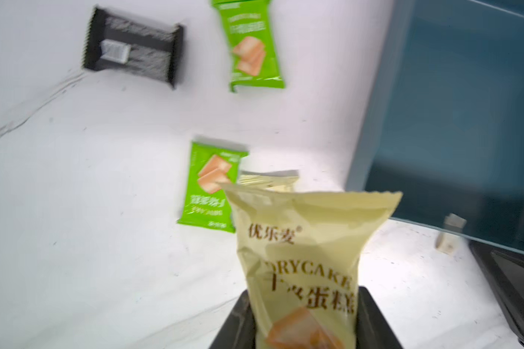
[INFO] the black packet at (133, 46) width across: 0.05 m
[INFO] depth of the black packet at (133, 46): 0.22 m
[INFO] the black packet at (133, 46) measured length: 0.08 m
